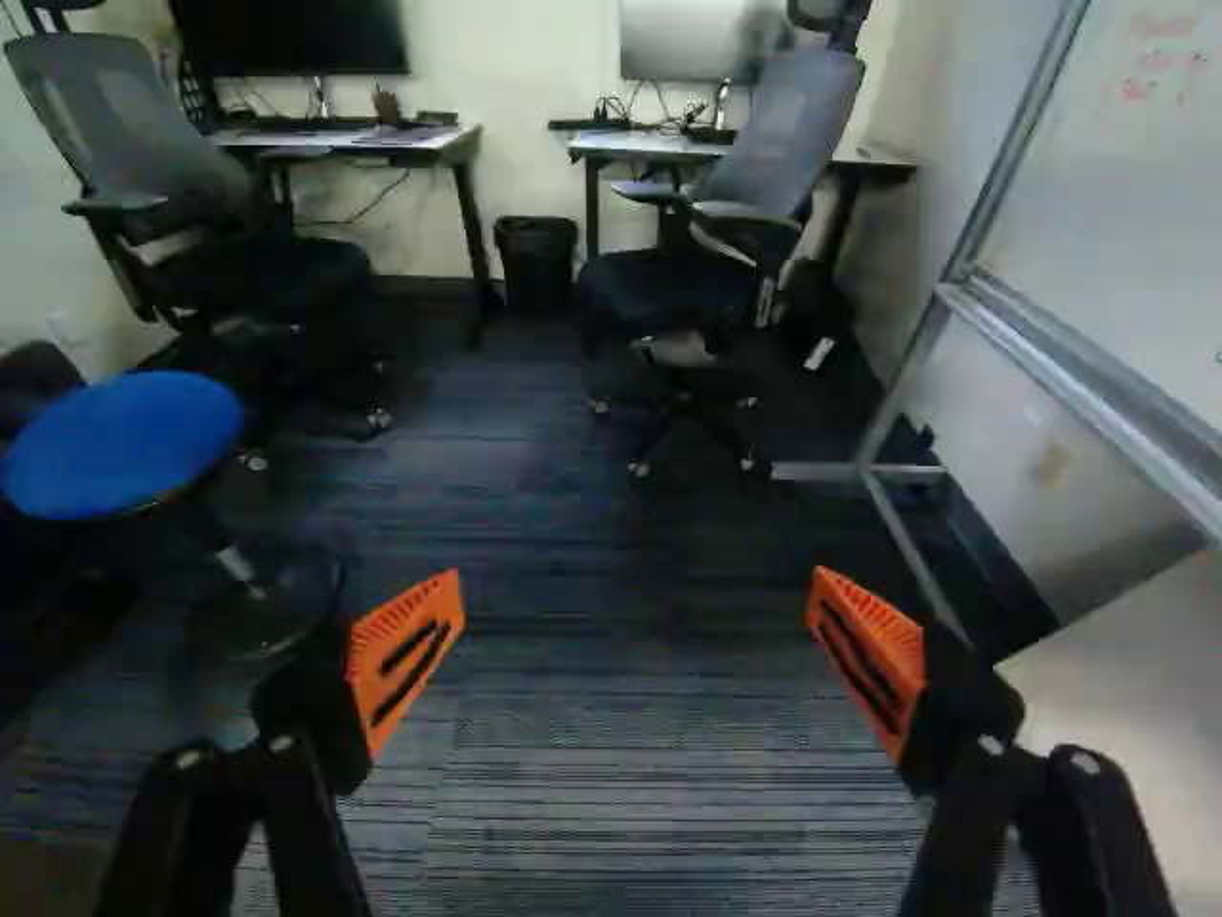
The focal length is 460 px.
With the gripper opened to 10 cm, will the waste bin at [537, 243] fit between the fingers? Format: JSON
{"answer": false}

